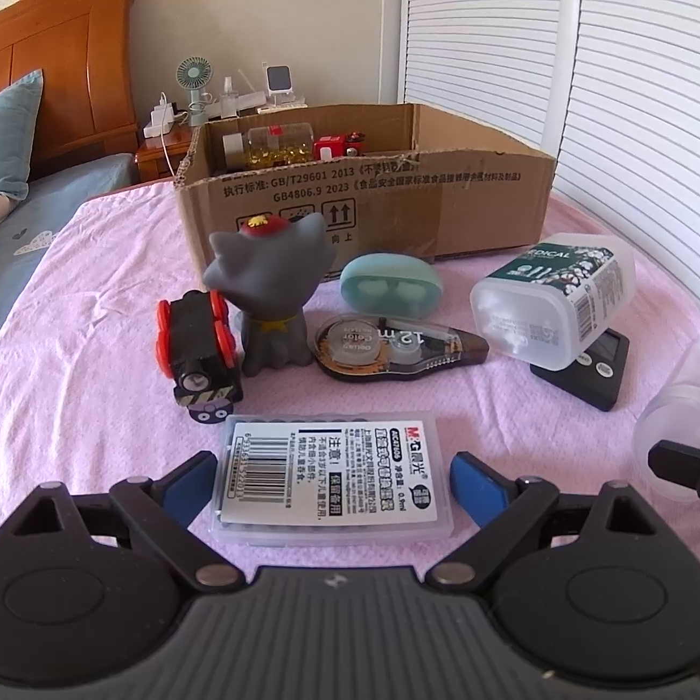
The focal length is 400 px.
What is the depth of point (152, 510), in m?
0.079
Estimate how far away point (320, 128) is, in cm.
38.6
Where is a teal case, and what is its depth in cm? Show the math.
Position in the image: (380, 282)
Endpoints: (340, 279), (443, 289)
Span in the image = √((443 - 340)² + (289 - 279)²) = 103 px
Real span ≈ 5.7 cm
Depth = focal length · real span / span in the image = 400 · 5.7 / 103 = 22.1 cm
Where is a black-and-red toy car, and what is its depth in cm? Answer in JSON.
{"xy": [194, 346], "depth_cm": 14.4}
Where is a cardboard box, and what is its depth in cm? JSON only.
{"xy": [440, 183], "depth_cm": 21.7}
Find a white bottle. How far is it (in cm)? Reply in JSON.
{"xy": [550, 302], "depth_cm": 15.2}
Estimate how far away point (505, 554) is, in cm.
6.3
